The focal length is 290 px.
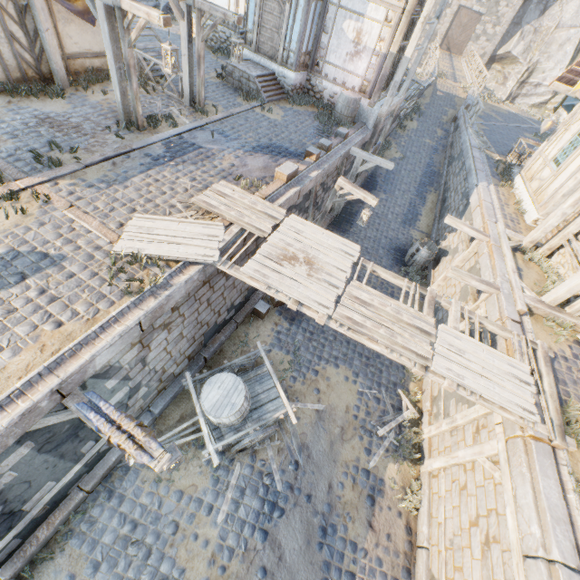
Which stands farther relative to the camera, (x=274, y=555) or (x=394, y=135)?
(x=394, y=135)

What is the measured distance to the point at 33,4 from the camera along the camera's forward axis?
7.86 meters

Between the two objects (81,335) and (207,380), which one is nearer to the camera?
(81,335)

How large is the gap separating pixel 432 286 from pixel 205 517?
1032 centimetres

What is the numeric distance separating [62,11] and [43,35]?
1149mm

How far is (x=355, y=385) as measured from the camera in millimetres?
8812

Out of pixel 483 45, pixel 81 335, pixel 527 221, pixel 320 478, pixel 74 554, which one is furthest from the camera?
pixel 483 45

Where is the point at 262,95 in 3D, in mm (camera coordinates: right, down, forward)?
(-1177, -8274, 12344)

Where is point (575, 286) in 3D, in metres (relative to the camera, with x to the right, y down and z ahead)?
(6.93, -0.08, 7.03)

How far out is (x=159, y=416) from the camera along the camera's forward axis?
7.12m

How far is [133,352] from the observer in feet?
18.4

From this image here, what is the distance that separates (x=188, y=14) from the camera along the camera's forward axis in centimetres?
877

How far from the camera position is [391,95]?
1223cm

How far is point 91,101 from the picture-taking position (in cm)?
928

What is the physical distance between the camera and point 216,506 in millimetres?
6297

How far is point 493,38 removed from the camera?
3372cm

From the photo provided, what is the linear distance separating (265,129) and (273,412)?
984cm

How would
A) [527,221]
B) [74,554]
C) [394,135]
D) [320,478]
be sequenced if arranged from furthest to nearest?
[394,135], [527,221], [320,478], [74,554]

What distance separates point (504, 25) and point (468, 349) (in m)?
45.9

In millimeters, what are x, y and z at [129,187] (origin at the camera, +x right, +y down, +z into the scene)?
(-3965, -2535, 7148)

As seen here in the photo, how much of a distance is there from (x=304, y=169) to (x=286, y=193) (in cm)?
150

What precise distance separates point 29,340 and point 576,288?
37.1 ft

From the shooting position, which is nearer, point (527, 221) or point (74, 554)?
point (74, 554)
